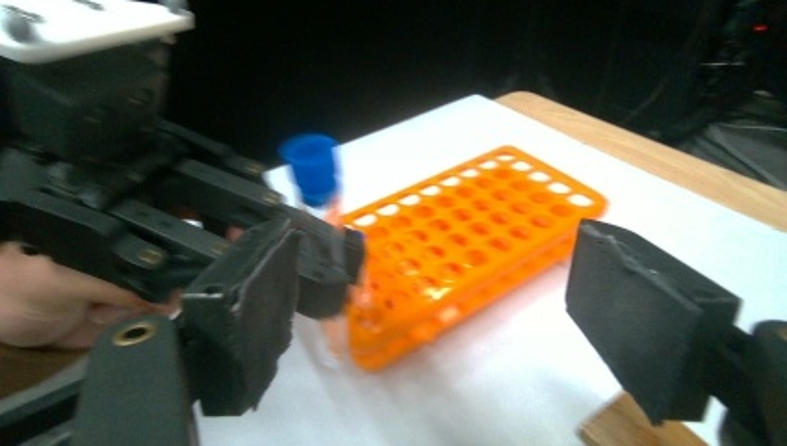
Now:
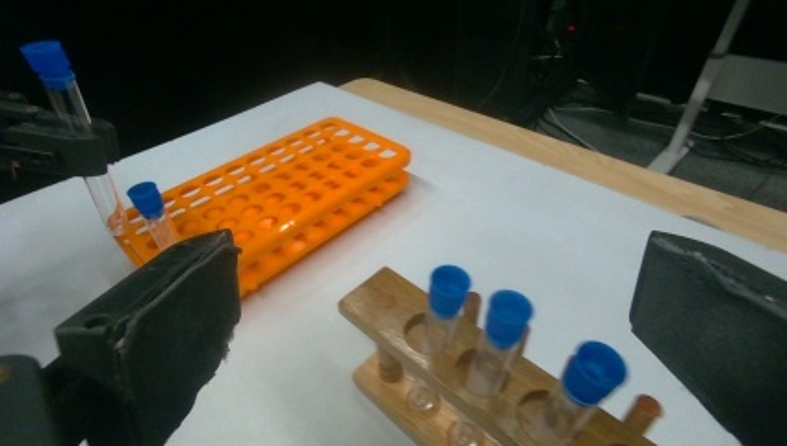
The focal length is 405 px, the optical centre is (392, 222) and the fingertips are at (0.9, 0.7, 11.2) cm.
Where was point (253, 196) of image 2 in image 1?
[431, 234]
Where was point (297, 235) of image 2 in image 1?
[482, 288]
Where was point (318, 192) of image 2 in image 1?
[503, 240]
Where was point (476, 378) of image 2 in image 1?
out of view
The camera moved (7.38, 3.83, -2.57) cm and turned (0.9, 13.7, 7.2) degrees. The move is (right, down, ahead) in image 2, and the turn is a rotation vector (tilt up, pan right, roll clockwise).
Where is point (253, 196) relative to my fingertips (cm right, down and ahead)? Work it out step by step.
Same point in image 1: (431, 234)
Lens distortion: small
With the camera's turn undone = (431, 234) rotated by (-0.9, -13.7, -7.2) degrees = (336, 242)
Disparity in x = 336 - 253 = 83 px
Pixels from centre = 336 - 392 = -56 px
Depth = (focal length * move right - pixels from centre * move ahead) / disparity = (405 * 7.38 - (-56) * (-2.57)) / 83 = (2988.9 - 143.92) / 83 = 2844.98 / 83 = 34.3 cm
Right of the camera = (x - centre x) * depth / focal length = (253 - 392) * 34.3 / 405 = -11.8 cm
Down from the camera = (y - centre y) * depth / focal length = (196 - 222) * 34.3 / 405 = -2.2 cm
From the fingertips = (right, down, depth) - fingertips = (-11.8, -2.2, 34.3) - (0.9, 0.7, 11.2) = (-12.7, -2.9, 23.1) cm
Between the fingers? no
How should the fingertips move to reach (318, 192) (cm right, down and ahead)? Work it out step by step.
Same point in image 1: (503, 240)
Lens distortion: small
With the camera's turn undone = (503, 240) rotated by (-0.9, -13.7, -7.2) degrees = (405, 238)
Disparity in x = 405 - 318 = 87 px
Pixels from centre = 405 - 392 = 13 px
Depth = (focal length * move right - pixels from centre * move ahead) / disparity = (405 * 7.38 - 13 * (-2.57)) / 87 = (2988.9 - (-33.41)) / 87 = 3022.31 / 87 = 34.7 cm
Right of the camera = (x - centre x) * depth / focal length = (318 - 392) * 34.7 / 405 = -6.3 cm
Down from the camera = (y - centre y) * depth / focal length = (192 - 222) * 34.7 / 405 = -2.6 cm
From the fingertips = (right, down, depth) - fingertips = (-6.3, -2.6, 34.7) - (0.9, 0.7, 11.2) = (-7.2, -3.3, 23.5) cm
Between the fingers? no
